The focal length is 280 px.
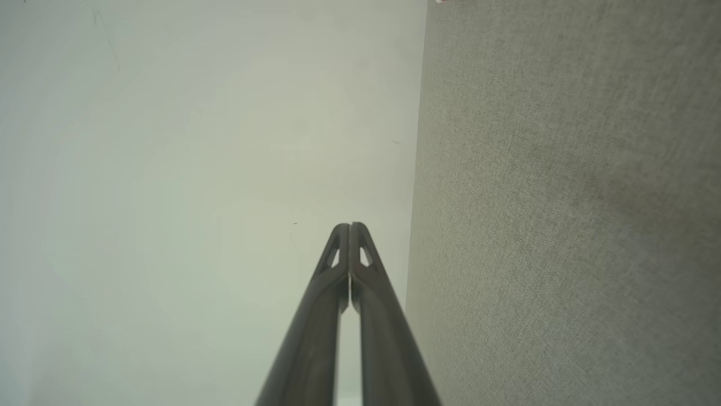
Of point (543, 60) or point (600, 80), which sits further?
point (543, 60)

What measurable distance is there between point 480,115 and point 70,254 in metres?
0.754

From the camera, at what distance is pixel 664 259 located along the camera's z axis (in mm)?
107

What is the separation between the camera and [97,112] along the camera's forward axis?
0.442 m

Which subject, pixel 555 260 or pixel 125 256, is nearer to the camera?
pixel 555 260

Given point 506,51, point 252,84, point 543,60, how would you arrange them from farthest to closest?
1. point 252,84
2. point 506,51
3. point 543,60

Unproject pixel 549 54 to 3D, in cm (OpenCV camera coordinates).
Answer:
(10.8, -9.8, 15.6)

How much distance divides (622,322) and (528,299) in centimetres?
6.5

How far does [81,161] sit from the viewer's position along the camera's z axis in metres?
0.459

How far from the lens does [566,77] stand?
0.146 m

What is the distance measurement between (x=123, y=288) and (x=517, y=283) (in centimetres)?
71.9

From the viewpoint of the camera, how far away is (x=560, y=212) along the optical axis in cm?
15.8

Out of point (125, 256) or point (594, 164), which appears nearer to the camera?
point (594, 164)

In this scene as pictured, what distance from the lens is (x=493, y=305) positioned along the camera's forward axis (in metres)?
0.231

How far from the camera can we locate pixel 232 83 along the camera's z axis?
0.462 metres

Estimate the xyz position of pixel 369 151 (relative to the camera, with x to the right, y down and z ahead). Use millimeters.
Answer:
(12, -135, 516)

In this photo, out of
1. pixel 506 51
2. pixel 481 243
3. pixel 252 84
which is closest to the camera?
pixel 506 51

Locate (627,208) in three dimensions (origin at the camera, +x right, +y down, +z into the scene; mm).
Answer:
(119, -7, 121)

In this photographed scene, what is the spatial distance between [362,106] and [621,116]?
420mm

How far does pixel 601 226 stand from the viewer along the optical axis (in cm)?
13.4

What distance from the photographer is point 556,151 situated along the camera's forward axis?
0.157 m

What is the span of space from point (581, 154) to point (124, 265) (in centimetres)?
72.6
